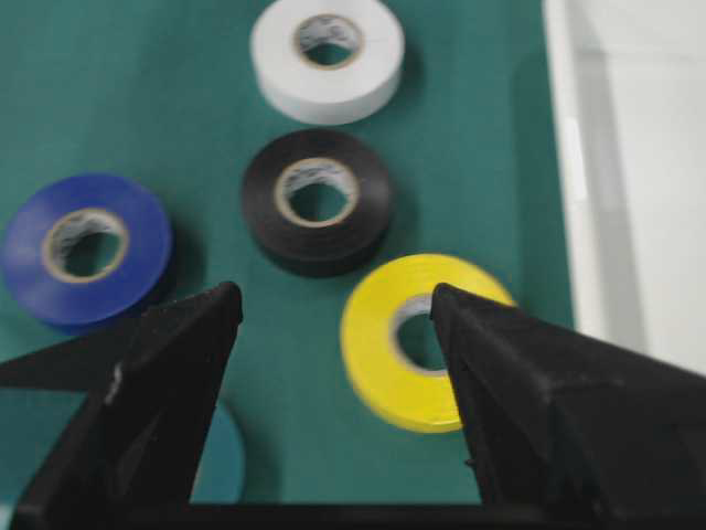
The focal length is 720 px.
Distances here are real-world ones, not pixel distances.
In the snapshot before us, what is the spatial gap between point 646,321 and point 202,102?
9.44 inches

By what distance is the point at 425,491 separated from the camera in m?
0.29

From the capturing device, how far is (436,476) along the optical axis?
11.37 inches

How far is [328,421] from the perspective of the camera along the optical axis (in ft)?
0.98

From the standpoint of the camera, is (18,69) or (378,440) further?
(18,69)

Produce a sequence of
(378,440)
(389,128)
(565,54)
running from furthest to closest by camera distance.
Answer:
(389,128), (565,54), (378,440)

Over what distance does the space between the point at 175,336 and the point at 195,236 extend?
0.23 m

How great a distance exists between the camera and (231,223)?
0.34m

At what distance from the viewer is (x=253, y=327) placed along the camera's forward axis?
0.32 metres

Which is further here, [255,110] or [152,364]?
[255,110]

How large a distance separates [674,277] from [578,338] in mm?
240

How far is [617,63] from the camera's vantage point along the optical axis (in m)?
0.38

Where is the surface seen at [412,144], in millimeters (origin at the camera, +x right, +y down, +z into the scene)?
(32, -66, 357)

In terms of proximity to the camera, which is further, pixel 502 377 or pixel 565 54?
pixel 565 54

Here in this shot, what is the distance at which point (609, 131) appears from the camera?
0.36 meters

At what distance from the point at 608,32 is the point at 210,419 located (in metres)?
0.33

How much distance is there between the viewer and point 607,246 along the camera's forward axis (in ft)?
1.08

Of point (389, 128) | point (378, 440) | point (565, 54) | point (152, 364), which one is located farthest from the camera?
point (389, 128)

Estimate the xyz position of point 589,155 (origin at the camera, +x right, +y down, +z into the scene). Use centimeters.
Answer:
(11.8, -5.9, 35.1)

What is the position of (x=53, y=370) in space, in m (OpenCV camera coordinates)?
(-0.039, 0.012, 0.095)

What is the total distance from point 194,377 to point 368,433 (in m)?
0.18

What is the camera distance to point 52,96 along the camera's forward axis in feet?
1.22
